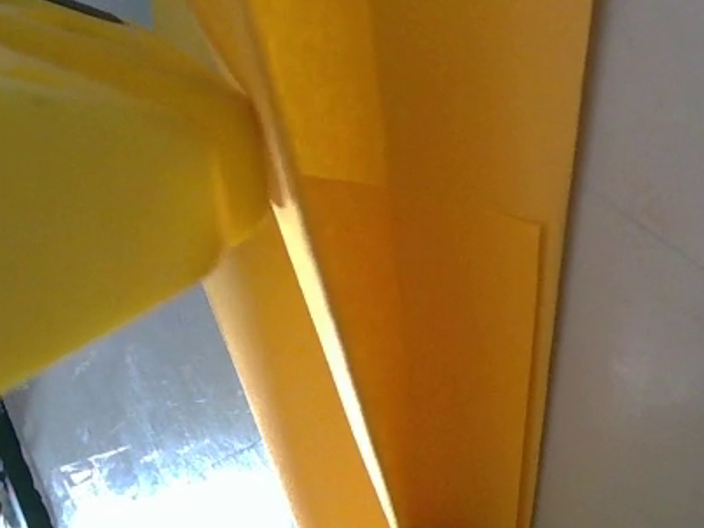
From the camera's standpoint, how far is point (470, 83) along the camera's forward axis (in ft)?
0.239

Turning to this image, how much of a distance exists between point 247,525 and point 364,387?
0.076 meters

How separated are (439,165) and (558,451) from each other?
35mm

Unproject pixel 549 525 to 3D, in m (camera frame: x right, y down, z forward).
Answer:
(0.023, 0.030, 0.076)

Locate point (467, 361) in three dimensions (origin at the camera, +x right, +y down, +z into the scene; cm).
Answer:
(1.4, 1.1, 7.9)

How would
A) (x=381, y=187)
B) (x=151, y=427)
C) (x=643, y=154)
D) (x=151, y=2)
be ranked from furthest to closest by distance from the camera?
1. (x=151, y=427)
2. (x=151, y=2)
3. (x=381, y=187)
4. (x=643, y=154)

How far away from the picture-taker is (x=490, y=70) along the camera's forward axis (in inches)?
2.80

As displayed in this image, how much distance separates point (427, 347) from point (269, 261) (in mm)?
29

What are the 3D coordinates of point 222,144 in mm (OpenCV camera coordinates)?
(-13, -12, 72)

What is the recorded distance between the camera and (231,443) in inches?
5.69

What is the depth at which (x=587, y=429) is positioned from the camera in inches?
2.75

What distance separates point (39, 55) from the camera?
7.6cm

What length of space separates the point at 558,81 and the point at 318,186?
0.029m

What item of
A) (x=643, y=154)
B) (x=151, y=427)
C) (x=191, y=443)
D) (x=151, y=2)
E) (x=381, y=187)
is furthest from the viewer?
(x=151, y=427)

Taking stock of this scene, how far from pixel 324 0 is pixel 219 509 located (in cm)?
11.8

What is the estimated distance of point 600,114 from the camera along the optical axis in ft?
0.212

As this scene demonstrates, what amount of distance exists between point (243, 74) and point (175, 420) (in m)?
0.111

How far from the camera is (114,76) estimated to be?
75mm

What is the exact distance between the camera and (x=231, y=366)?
138 mm

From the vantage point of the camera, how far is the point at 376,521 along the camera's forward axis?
0.101 metres

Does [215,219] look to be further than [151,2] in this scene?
No

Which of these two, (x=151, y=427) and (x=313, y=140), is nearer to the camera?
(x=313, y=140)

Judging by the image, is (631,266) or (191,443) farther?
(191,443)
